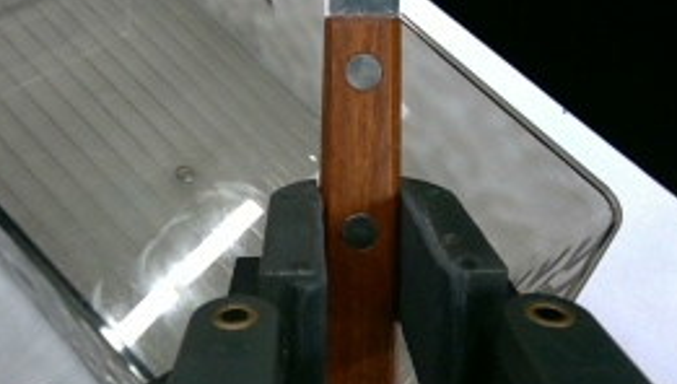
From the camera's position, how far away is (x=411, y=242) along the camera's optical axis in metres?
0.088

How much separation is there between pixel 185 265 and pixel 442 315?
6.34 inches

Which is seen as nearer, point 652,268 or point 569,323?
point 569,323

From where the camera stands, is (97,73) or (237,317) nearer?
(237,317)

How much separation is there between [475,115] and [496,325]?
156mm

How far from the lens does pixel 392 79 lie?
0.297 ft

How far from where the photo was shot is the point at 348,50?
89 millimetres

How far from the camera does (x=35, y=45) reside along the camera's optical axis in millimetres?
244

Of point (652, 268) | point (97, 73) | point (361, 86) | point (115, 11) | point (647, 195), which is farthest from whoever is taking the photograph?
point (647, 195)

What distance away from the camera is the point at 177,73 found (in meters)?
0.261

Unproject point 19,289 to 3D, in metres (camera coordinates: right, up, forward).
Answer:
(-0.113, -0.034, 0.193)

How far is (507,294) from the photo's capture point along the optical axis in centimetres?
7.5

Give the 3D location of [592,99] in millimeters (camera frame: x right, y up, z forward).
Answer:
(236, 86, 535)

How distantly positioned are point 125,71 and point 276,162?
8.1cm

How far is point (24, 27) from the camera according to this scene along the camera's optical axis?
0.247 metres

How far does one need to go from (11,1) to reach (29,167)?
91mm

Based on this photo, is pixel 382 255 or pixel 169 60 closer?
pixel 382 255

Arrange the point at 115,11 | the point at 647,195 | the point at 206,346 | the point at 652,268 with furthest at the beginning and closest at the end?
the point at 647,195, the point at 652,268, the point at 115,11, the point at 206,346

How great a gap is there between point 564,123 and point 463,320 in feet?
0.942

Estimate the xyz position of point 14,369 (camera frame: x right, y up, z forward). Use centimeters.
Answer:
(-10.8, -5.9, 18.1)

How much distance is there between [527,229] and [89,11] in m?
0.223

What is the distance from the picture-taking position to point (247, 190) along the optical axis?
0.795 ft

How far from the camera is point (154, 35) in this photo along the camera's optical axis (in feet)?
0.880
